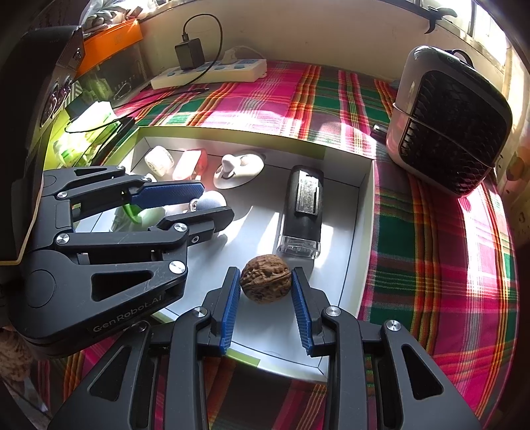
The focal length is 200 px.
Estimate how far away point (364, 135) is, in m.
0.20
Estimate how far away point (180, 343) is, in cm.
5.9
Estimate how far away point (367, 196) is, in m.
0.12
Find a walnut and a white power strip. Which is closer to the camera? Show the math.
Walnut: pixel (265, 277), depth ≈ 10.7 cm
White power strip: pixel (243, 70), depth ≈ 27.3 cm
Compare the depths: 10.7 < 27.3
Answer: walnut
